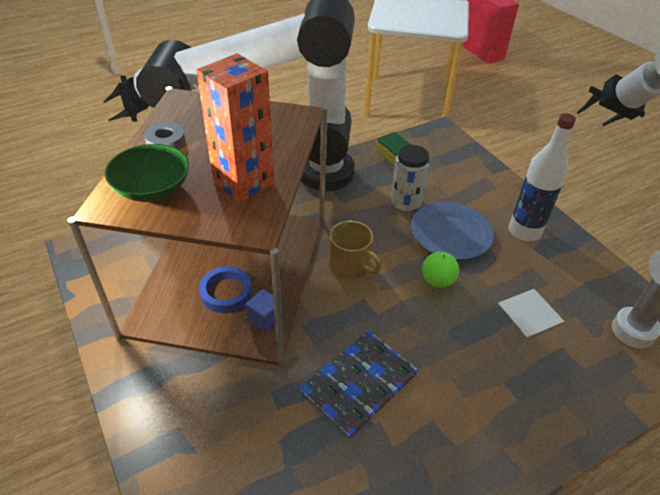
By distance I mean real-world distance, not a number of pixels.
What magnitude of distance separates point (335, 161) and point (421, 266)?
323mm

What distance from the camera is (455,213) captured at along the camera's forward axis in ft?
4.39

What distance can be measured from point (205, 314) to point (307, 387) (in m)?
0.26

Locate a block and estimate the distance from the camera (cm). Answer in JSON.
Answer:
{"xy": [261, 310], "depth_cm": 105.8}

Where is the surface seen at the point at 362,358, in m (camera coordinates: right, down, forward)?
(0.060, 0.204, 1.048)

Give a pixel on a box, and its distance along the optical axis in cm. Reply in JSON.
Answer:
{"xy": [238, 124], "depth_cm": 80.6}

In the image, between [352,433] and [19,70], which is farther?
[19,70]

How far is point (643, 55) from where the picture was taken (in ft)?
11.07

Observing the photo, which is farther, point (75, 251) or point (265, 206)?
point (75, 251)

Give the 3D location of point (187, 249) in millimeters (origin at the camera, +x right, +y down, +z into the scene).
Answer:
(-306, 4, 1229)

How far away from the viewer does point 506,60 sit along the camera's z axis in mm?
3282

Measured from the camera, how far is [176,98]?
3.626ft

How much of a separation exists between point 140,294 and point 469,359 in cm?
65.2

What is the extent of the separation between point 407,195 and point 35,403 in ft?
4.17

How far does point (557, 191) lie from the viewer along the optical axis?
1.20 meters

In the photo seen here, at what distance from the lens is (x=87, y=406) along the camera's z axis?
5.586ft

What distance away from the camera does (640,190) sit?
249.2 cm

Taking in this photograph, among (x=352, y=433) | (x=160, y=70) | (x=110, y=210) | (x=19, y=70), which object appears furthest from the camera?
(x=19, y=70)

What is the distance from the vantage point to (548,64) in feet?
10.70
